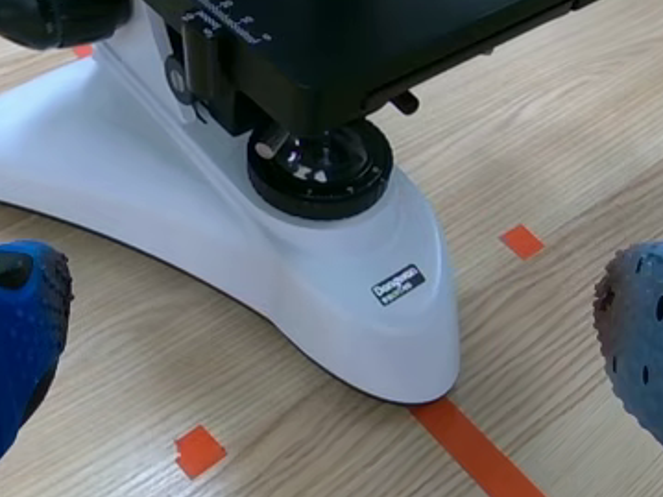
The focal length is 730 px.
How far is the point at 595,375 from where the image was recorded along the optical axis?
364mm

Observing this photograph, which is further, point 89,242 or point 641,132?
point 641,132

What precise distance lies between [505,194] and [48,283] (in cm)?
36.8

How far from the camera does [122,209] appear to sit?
352 millimetres

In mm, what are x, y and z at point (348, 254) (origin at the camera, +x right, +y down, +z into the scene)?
(7, 3, 313)

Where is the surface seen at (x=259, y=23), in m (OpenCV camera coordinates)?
(-0.022, -0.067, 0.219)

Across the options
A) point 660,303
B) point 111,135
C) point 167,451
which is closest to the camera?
point 660,303

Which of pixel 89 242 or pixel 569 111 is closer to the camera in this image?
pixel 89 242

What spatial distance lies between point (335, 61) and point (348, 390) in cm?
18.2

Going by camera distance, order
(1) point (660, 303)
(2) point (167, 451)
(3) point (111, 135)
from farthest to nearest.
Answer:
(3) point (111, 135)
(2) point (167, 451)
(1) point (660, 303)

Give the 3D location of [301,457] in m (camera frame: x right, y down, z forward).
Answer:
(-0.013, 0.093, 0.321)

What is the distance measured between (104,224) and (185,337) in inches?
2.85

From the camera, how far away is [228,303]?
0.370m

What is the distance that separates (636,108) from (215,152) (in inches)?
12.47

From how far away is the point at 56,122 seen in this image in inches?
14.59

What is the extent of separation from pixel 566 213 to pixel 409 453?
188mm

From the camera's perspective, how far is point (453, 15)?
22.4 centimetres

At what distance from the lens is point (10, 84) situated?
469mm

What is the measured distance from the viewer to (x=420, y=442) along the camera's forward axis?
331mm

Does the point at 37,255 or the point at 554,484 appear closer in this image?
the point at 37,255

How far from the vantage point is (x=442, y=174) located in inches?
17.70

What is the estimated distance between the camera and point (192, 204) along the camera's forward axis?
338mm

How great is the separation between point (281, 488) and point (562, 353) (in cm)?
15.9
